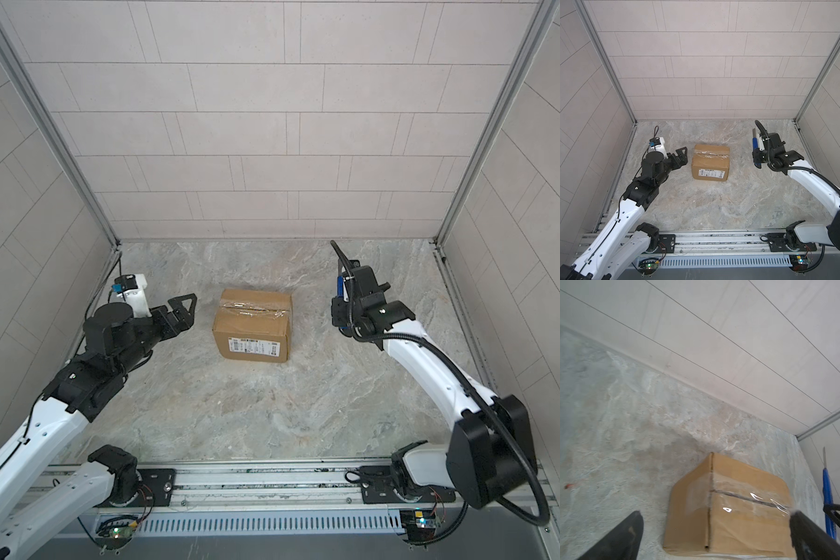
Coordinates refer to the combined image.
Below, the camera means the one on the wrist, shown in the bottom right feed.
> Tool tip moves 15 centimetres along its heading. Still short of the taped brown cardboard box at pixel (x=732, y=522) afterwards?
No
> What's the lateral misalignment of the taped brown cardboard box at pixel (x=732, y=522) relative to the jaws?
Close to 24 millimetres right.
